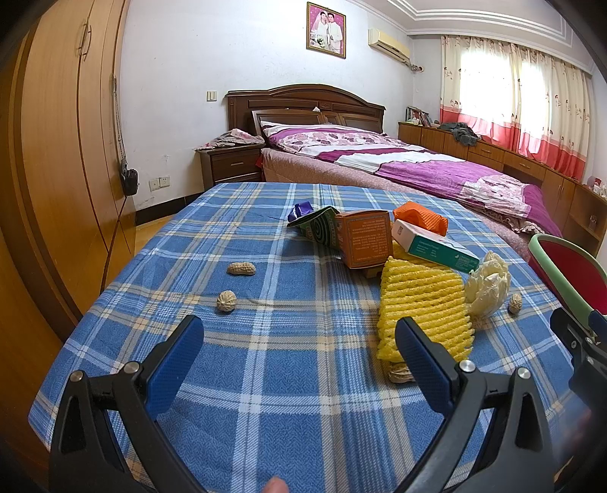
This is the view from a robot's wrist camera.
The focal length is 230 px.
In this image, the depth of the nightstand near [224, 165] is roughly 61.1 inches.
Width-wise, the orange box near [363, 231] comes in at 1.9 inches.
